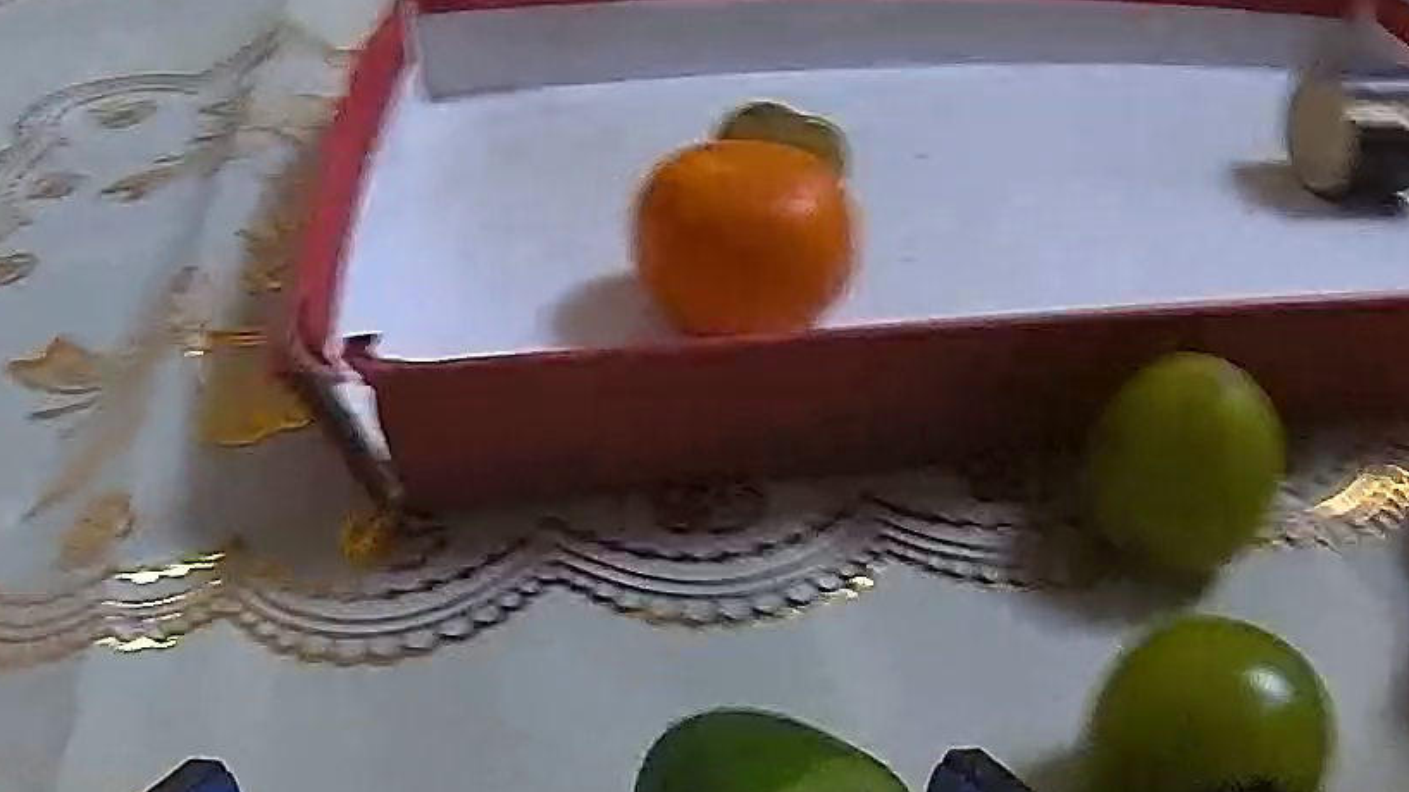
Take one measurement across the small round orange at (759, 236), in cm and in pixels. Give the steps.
Actual size ≈ 4.2 cm
Opposite edges: (633, 236), (855, 236)
Size in the image = 855 − 633 = 222 px
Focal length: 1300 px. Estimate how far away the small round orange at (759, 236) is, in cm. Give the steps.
Distance = focal length × actual size / size in the image = 1300 × 4.2 / 222 = 24.6 cm
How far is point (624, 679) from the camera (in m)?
0.184
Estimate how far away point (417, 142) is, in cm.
32.6
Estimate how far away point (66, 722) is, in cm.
18.0
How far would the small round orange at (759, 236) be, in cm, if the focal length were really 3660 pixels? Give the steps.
Distance = focal length × actual size / size in the image = 3660 × 4.2 / 222 = 69.2 cm
